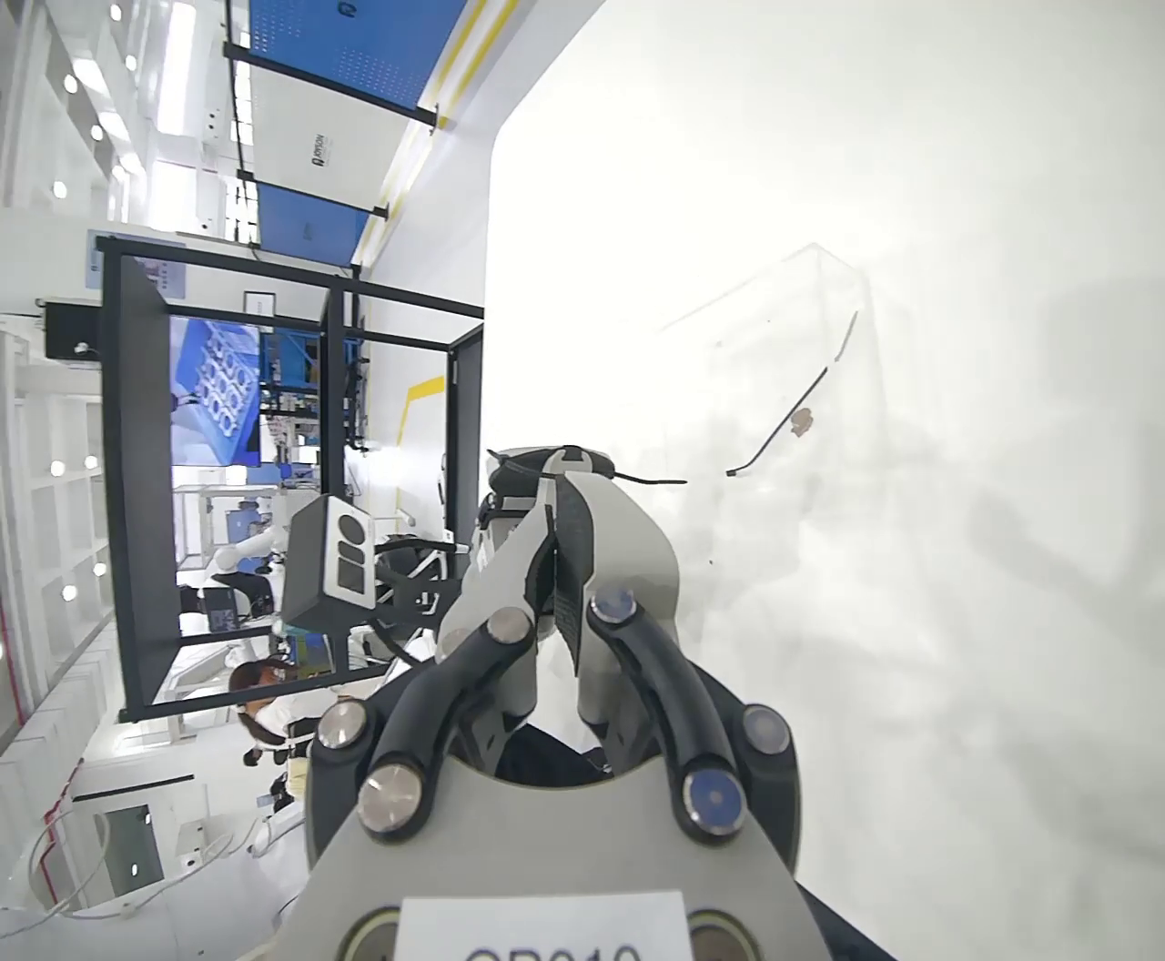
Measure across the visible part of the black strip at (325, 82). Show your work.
Real size ≈ 122.4 cm
Edge pixels: (223, 48), (436, 121)
Size in the image = √((436 − 223)² + (121 − 48)²) = 225 px
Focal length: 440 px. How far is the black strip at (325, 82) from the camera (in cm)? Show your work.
Depth = focal length × real size / size in the image = 440 × 122.4 / 225 = 239.4 cm
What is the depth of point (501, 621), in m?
0.083
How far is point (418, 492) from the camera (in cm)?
327.4
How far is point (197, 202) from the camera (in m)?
3.575
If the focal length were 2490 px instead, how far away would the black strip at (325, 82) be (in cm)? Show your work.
Depth = focal length × real size / size in the image = 2490 × 122.4 / 225 = 1354.6 cm
